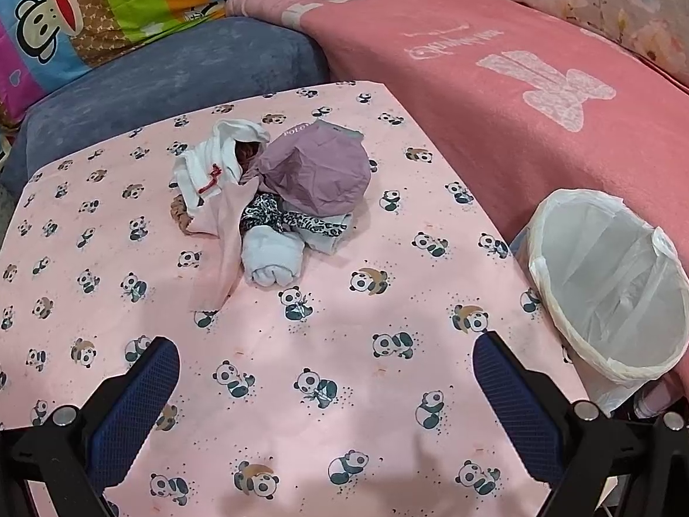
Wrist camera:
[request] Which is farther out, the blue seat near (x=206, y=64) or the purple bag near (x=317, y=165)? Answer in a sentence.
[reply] When the blue seat near (x=206, y=64) and the purple bag near (x=317, y=165) are compared by camera distance, the farther is the blue seat.
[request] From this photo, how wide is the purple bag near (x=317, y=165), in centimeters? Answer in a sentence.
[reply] The purple bag near (x=317, y=165) is approximately 8.6 centimeters in width.
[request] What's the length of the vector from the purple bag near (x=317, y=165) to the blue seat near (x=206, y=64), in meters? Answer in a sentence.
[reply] The blue seat near (x=206, y=64) lies at a distance from the purple bag near (x=317, y=165) of about 0.573 meters.
